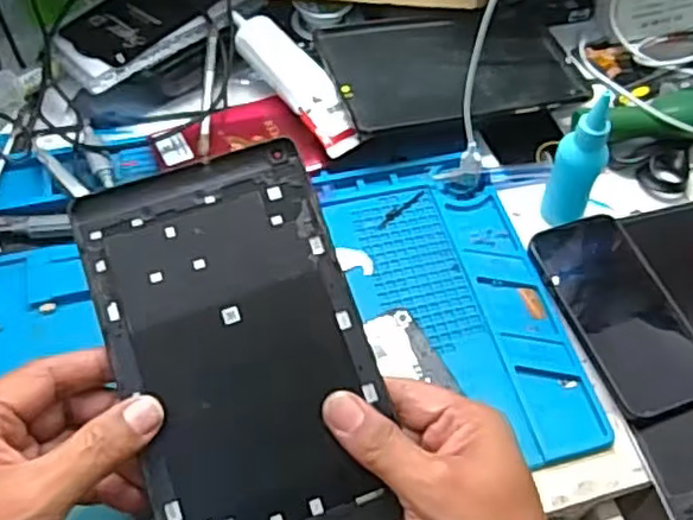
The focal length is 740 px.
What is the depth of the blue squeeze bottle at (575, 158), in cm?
53.1
